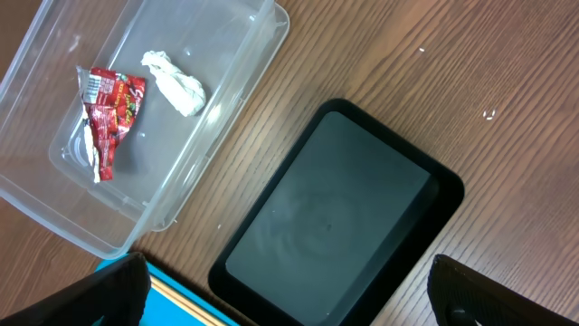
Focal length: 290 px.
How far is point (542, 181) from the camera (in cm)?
34.5
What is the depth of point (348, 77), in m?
0.354
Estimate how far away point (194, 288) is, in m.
0.388
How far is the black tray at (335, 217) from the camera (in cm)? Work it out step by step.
True span ≈ 20.5 cm
Opposite edges: (266, 187), (403, 280)
Span in pixels = √((403 − 266)² + (280 − 187)²) = 166 px
Distance from the camera = focal length × true span ÷ span in pixels = 290 × 20.5 ÷ 166 = 35.8 cm
